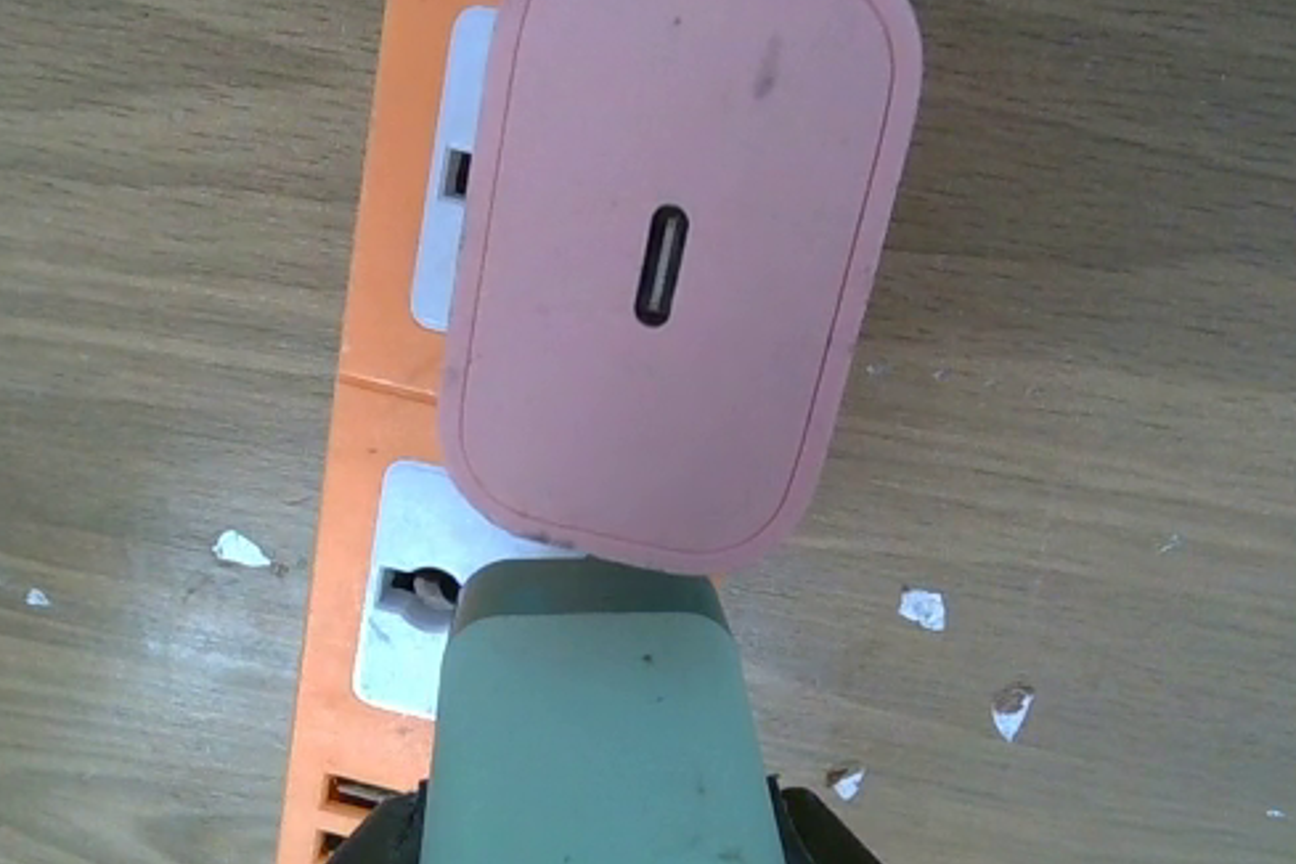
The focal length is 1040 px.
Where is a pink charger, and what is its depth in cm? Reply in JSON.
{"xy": [703, 83], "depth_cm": 6.1}
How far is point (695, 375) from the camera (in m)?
0.07
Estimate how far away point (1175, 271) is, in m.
0.13
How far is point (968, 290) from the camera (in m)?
0.14
